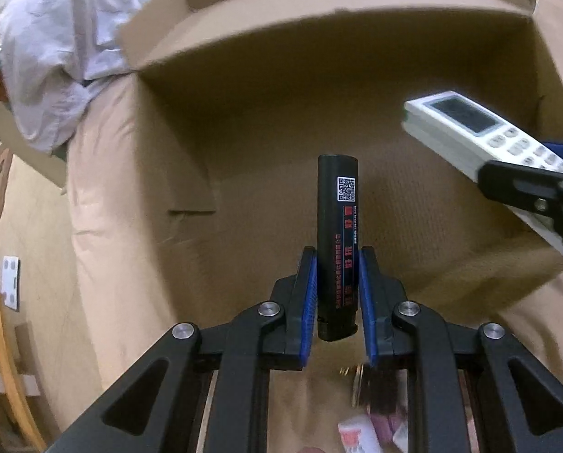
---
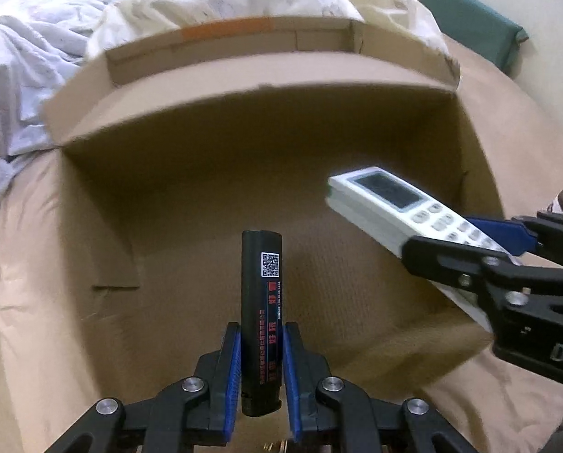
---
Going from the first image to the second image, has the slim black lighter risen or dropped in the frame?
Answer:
Dropped.
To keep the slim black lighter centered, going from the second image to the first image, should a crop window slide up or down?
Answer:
Up.
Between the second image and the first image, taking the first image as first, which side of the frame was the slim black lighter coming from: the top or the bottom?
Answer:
The top.
